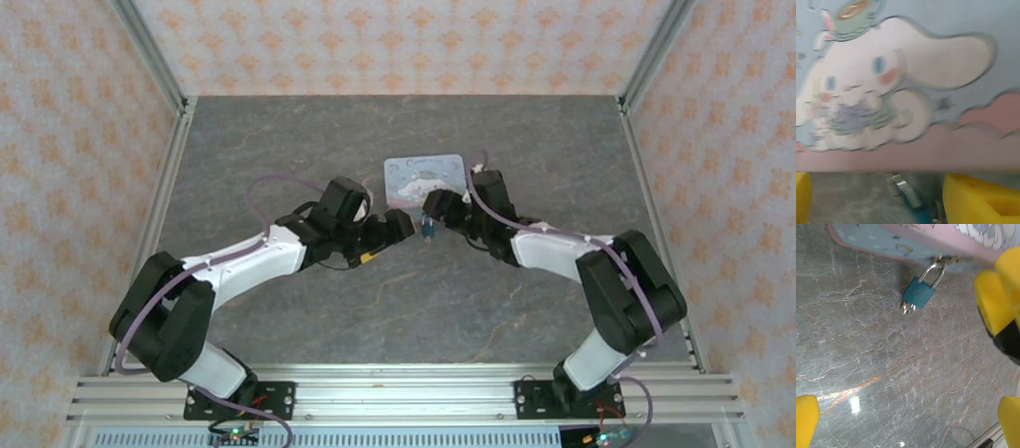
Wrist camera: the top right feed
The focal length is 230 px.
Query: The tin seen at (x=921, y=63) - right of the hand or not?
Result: Yes.
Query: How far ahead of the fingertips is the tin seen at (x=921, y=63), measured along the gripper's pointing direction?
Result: 0.018 m.
